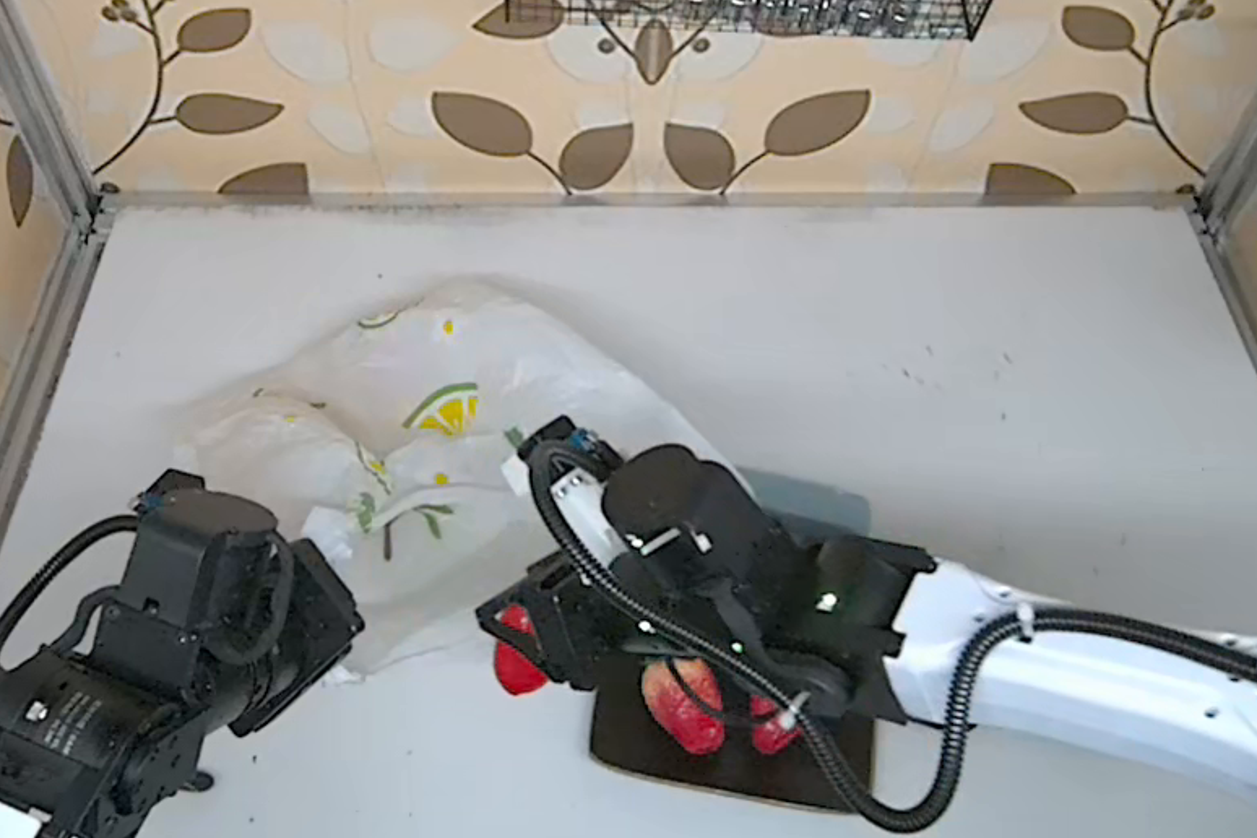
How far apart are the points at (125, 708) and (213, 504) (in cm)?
10.4
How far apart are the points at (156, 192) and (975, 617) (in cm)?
99.5
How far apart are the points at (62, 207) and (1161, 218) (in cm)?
113.2
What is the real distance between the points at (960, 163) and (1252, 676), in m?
0.825
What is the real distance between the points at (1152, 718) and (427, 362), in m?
0.662
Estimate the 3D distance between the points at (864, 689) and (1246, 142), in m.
0.879
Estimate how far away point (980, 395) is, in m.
1.088
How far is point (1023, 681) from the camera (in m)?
0.521
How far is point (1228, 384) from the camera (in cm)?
108.8
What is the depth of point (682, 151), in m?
1.213
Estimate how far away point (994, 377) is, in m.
1.090
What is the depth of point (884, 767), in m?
0.865
